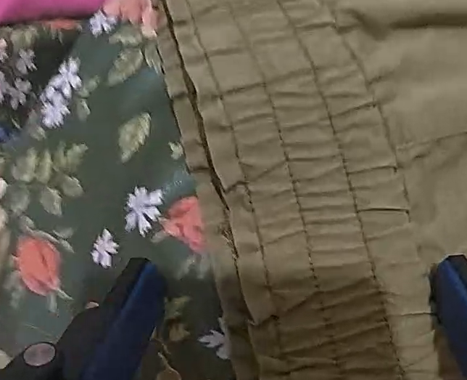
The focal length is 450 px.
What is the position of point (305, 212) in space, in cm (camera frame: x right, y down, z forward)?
(1.9, 0.6, 11.8)

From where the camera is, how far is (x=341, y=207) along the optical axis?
11.6cm

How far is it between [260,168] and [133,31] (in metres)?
0.086

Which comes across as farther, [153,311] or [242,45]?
[242,45]

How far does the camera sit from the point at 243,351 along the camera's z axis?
0.112m

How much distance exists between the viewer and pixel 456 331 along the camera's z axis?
0.293ft

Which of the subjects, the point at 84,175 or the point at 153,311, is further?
the point at 84,175

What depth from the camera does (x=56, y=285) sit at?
0.137 meters

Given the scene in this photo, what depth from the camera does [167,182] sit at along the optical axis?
0.144 meters

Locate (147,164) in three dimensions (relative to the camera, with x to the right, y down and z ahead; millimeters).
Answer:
(-29, -8, 149)

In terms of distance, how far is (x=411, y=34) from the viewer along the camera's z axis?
0.130 m

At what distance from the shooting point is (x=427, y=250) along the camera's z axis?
0.108 metres

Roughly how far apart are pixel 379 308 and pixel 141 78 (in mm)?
114

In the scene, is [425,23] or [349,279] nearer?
[349,279]

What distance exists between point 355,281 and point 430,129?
48 millimetres

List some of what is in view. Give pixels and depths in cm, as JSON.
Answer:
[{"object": "elastic waistband", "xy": [296, 146], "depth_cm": 12.2}, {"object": "floral bedspread", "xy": [20, 146], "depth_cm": 15.6}]

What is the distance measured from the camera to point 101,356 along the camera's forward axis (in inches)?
3.22

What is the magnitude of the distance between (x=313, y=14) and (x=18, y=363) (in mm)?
127
